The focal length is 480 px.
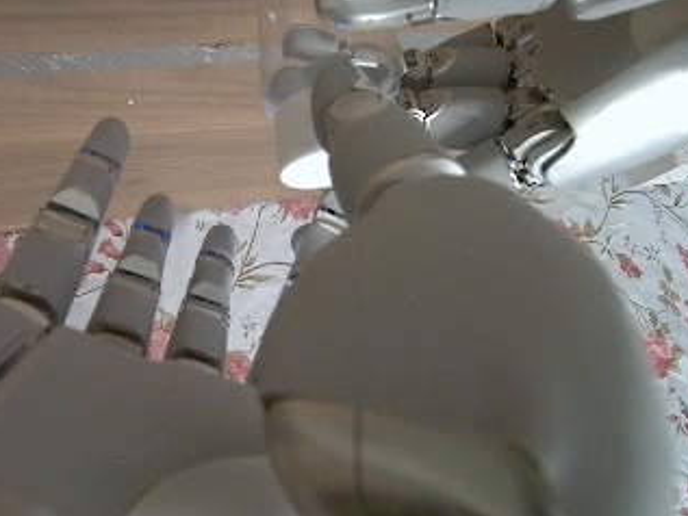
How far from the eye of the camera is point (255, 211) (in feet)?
1.930

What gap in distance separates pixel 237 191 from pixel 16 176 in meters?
0.232

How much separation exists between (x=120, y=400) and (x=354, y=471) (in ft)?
0.101

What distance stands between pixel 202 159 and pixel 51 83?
168 millimetres

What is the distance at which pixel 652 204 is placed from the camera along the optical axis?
2.826 ft

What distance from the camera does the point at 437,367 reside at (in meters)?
0.061

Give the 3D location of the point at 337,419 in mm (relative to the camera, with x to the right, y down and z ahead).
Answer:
(-1, 17, 57)

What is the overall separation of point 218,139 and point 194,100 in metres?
0.063

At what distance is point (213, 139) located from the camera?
0.416m

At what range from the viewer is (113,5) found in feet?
0.829

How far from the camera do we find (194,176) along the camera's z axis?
1.542 feet

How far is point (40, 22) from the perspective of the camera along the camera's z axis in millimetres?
244

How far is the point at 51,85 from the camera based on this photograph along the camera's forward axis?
0.949 ft

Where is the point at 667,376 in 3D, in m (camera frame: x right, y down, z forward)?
(0.421, 0.147, 0.768)
